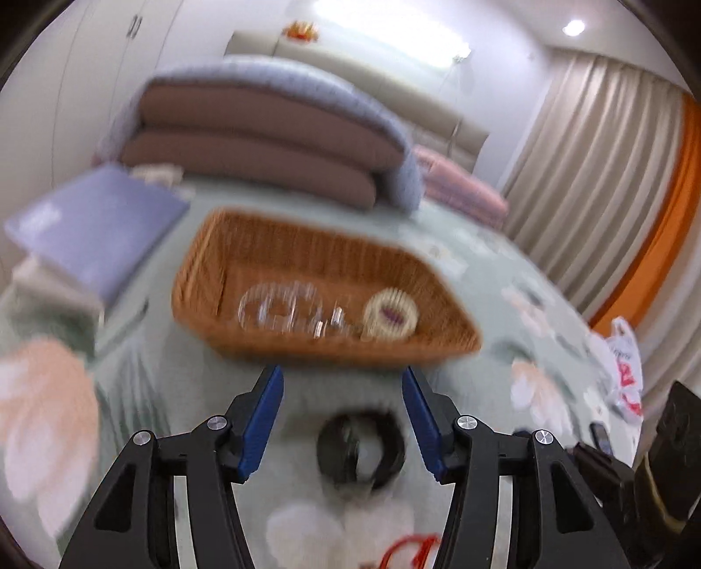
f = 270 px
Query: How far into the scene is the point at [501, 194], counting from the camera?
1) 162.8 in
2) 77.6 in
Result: 2)
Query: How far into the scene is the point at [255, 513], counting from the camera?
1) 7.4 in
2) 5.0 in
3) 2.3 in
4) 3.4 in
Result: 2)
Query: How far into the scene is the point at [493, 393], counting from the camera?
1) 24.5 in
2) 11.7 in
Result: 2)
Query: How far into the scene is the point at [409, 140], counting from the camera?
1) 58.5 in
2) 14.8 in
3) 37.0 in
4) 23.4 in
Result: 4)
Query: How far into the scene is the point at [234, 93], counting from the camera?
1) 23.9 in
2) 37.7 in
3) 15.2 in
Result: 3)
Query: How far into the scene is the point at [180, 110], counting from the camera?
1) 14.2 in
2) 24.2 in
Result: 1)
